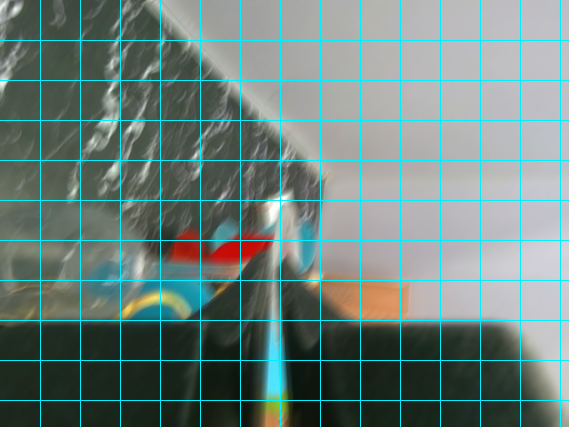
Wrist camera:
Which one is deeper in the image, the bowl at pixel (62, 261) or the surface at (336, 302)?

surface at (336, 302)

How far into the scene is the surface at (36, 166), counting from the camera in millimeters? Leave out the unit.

373

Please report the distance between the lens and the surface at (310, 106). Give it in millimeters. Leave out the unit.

751

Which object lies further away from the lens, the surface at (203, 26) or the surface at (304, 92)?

surface at (304, 92)

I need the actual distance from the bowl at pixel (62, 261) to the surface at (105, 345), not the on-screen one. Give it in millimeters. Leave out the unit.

171

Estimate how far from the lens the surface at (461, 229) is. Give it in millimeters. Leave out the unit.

904

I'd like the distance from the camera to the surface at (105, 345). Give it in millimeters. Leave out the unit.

32

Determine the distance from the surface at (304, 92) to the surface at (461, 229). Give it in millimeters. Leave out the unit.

549

